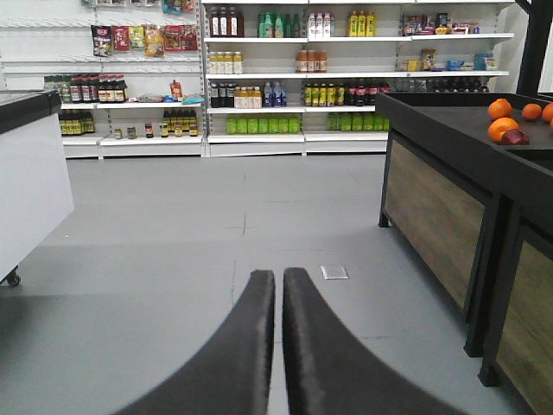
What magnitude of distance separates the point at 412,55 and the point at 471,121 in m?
2.531

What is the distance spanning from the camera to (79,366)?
1.443 metres

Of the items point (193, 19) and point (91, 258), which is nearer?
point (91, 258)

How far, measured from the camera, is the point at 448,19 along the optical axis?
3821 mm

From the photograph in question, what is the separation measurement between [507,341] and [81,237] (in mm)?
2076

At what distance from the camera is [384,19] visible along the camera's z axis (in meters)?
3.901

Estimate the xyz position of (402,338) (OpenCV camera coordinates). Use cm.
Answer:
(46.1, 52.2, 155.1)

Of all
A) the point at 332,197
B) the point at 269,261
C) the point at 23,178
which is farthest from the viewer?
the point at 332,197

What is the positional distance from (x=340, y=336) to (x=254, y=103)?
3858 millimetres

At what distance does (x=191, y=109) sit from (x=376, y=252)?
251.2cm

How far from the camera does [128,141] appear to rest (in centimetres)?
385.3

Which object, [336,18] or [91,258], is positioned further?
[336,18]

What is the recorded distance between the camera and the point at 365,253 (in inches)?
84.87

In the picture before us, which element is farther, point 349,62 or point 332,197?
point 349,62

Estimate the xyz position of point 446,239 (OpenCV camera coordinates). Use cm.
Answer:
(64.4, 17.3, 161.1)

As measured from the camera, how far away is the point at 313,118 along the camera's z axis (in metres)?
4.123

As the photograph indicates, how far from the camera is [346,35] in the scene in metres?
3.888

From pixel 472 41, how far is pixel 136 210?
3361mm

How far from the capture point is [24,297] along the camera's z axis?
1.824m

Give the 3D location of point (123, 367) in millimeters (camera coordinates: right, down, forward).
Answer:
(-504, 577, 1436)

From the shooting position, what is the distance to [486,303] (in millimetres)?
1358

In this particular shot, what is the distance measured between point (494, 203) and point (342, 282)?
83.8 cm

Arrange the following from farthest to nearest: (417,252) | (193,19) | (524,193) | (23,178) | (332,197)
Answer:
(193,19) → (332,197) → (417,252) → (23,178) → (524,193)
